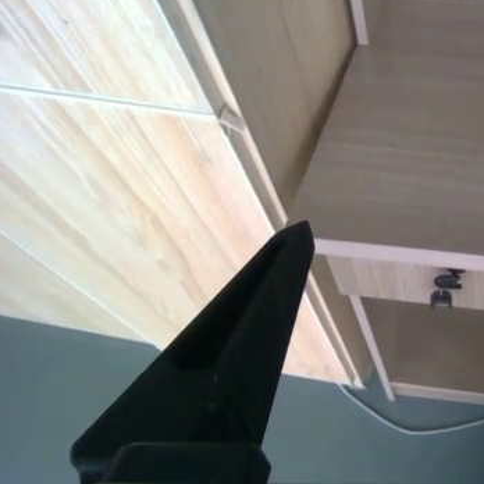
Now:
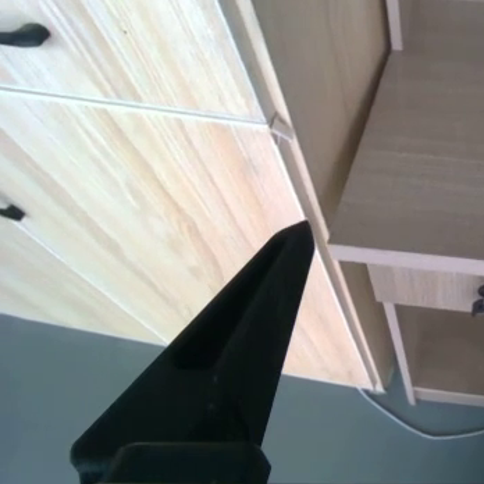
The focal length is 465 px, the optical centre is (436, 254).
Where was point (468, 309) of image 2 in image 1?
[427, 301]
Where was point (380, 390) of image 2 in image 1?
[359, 385]
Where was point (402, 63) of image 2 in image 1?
[367, 57]
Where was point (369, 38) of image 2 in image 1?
[332, 32]
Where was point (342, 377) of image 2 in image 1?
[320, 372]
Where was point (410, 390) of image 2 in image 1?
[388, 385]
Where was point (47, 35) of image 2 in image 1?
out of view
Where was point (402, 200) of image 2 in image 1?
[359, 192]
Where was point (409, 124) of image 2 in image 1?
[371, 117]
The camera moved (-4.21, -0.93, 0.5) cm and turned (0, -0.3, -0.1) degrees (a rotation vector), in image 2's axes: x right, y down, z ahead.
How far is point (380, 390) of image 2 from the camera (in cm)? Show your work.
Match in image 1: (359, 385)
Lens distortion: small
Corrected for the turn = (359, 385) rotated by (0, 0.3, 0.1) degrees = (361, 385)
Disparity in x = 361 − 380 = -19 px
Pixels from centre = 361 − 436 = -75 px
Depth = (focal length × move right − pixels from centre × move ahead) / disparity = (465 × (-4.21) − (-75) × 0.5) / (-19) = (-1957.65 − (-37.5)) / (-19) = -1920.15 / (-19) = 101.1 cm
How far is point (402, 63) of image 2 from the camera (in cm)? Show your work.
Match in image 1: (367, 57)
Lens distortion: small
Corrected for the turn = (367, 57) rotated by (0, 0.3, 0.1) degrees = (370, 57)
Disparity in x = 370 − 402 = -32 px
Pixels from centre = 370 − 436 = -66 px
Depth = (focal length × move right − pixels from centre × move ahead) / disparity = (465 × (-4.21) − (-66) × 0.5) / (-32) = (-1957.65 − (-33)) / (-32) = -1924.65 / (-32) = 60.1 cm
